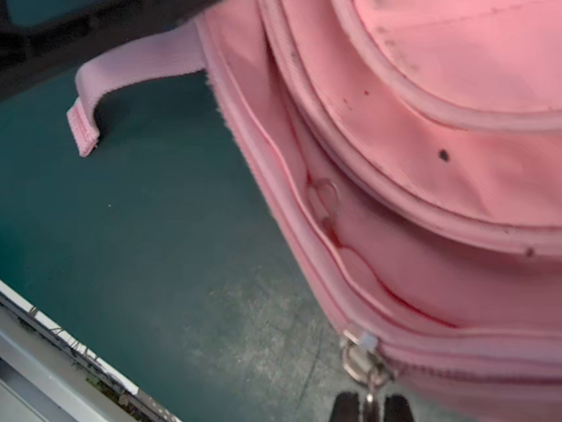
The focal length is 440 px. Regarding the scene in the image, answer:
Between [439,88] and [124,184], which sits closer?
[439,88]

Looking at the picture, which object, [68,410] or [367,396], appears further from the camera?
[68,410]

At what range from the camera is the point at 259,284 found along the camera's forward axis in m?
0.208

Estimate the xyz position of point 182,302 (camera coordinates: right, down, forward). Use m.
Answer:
(-0.044, 0.039, 0.222)

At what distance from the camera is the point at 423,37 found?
0.111m

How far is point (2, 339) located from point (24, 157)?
8.9cm

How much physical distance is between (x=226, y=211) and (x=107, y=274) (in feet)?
0.229

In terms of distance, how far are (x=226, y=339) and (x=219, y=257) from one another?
35 millimetres

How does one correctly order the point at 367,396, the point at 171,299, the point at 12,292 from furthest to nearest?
1. the point at 12,292
2. the point at 171,299
3. the point at 367,396

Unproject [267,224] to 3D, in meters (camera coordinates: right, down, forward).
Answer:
(-0.005, 0.005, 0.209)

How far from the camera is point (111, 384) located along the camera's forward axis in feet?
0.767

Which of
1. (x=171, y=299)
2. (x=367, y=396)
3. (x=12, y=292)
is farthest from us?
(x=12, y=292)

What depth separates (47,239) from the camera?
0.255 m

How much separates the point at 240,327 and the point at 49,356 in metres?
0.106

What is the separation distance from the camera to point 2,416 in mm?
255

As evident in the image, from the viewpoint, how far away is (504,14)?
10.2cm

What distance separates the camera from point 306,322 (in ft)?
0.648

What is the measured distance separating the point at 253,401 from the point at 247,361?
0.62 inches

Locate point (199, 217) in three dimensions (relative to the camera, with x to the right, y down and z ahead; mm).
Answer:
(-37, 2, 222)

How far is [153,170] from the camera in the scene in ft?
0.768

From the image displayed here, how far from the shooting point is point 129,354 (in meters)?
0.231

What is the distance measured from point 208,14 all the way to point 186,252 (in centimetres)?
11.9
